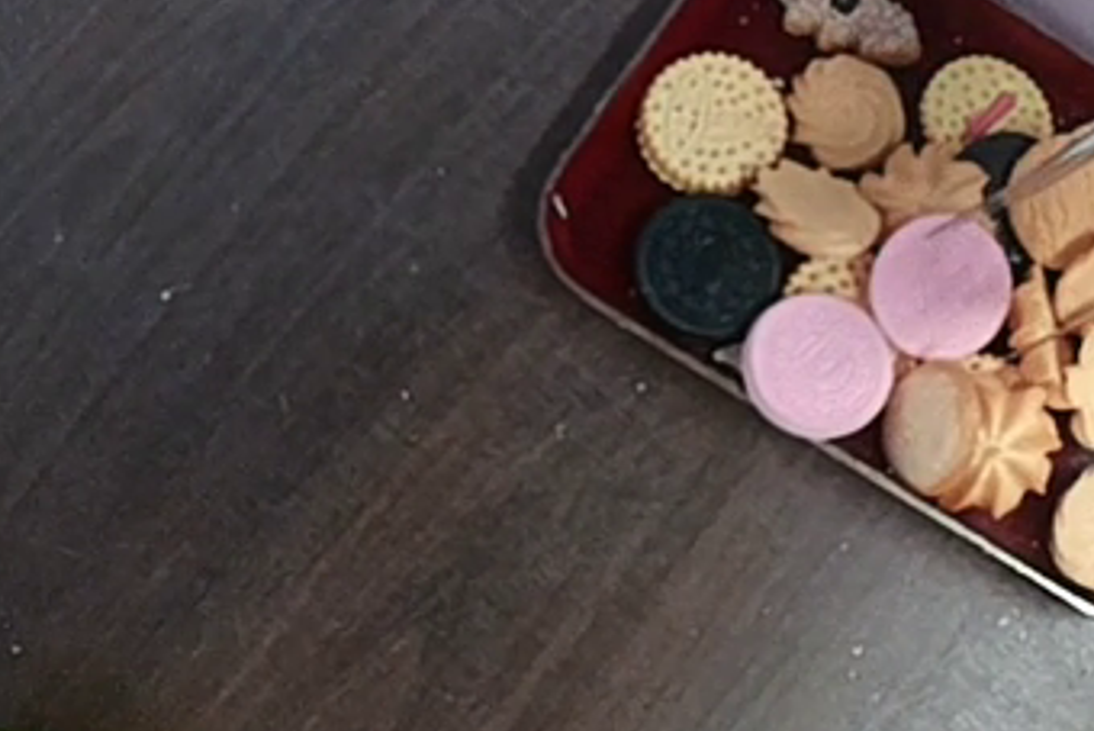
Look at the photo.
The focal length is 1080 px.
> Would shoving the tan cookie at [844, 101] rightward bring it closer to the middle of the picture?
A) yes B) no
B)
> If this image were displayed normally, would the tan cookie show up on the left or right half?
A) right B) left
A)
